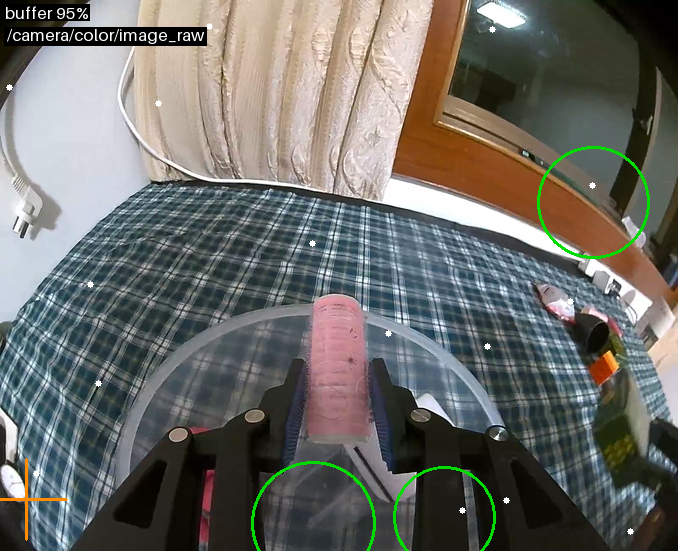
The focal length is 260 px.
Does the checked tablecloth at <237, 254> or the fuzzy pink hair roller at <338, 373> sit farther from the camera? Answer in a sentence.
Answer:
When the checked tablecloth at <237, 254> and the fuzzy pink hair roller at <338, 373> are compared by camera distance, the farther is the checked tablecloth.
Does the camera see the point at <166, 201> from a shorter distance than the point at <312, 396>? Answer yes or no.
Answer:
no
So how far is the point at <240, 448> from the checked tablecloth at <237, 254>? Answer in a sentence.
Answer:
In the real scene, the point at <240, 448> and the checked tablecloth at <237, 254> are separated by 0.226 m, point to point.
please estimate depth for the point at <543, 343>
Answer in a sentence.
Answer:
Seen from the camera, the point at <543, 343> lies at a depth of 0.242 m.
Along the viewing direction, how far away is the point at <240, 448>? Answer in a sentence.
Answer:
Looking through the camera, the point at <240, 448> is about 0.062 m away.
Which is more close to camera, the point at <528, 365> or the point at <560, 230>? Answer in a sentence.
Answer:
Measured from the camera, the closer of the point at <528, 365> and the point at <560, 230> is the point at <528, 365>.
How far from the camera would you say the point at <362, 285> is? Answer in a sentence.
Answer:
The estimated depth of the point at <362, 285> from the camera is 0.255 m.
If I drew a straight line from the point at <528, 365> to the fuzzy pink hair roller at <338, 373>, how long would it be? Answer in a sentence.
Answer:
A string stretched from the point at <528, 365> to the fuzzy pink hair roller at <338, 373> would measure 0.226 m.
